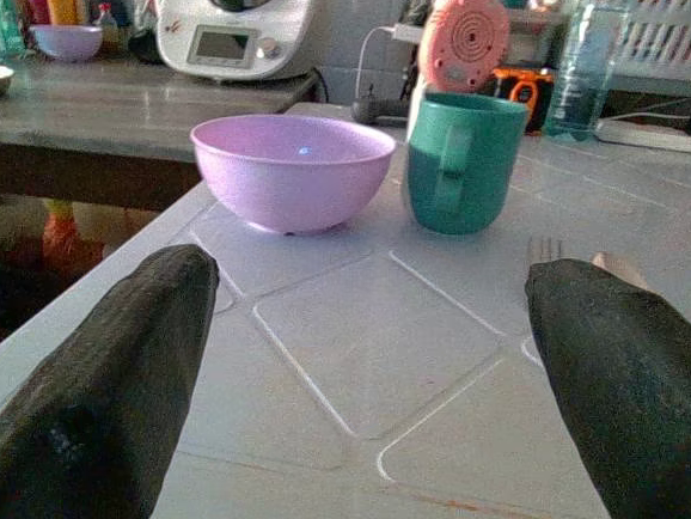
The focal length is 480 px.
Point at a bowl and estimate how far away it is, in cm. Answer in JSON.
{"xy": [292, 169], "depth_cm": 28.0}
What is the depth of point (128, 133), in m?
0.556
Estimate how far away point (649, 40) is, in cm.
71.3
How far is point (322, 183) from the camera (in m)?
0.290
